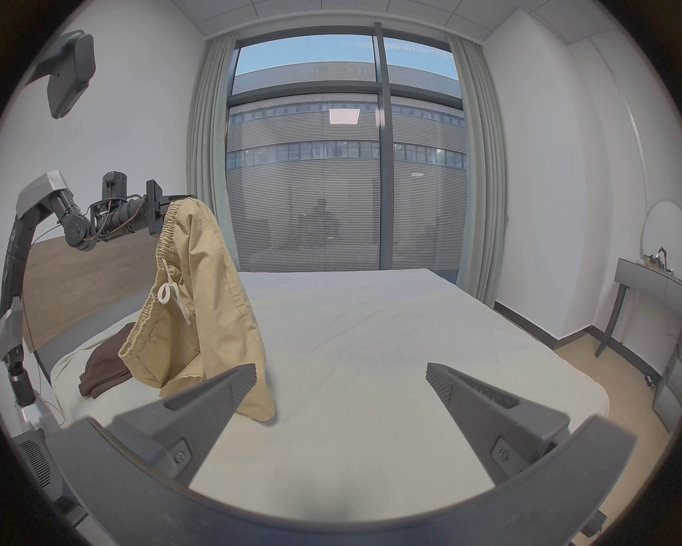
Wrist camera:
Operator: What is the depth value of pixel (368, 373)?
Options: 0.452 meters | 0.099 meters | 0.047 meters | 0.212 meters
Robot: 0.452 meters
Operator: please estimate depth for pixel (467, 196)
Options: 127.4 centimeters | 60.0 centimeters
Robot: 127.4 centimeters
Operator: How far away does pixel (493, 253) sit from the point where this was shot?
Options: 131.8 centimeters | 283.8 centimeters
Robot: 131.8 centimeters
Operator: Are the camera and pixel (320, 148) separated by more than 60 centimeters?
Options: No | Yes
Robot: Yes
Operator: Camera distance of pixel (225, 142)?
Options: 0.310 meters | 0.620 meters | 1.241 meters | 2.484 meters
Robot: 1.241 meters
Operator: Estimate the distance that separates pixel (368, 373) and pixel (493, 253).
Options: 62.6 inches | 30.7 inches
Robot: 62.6 inches
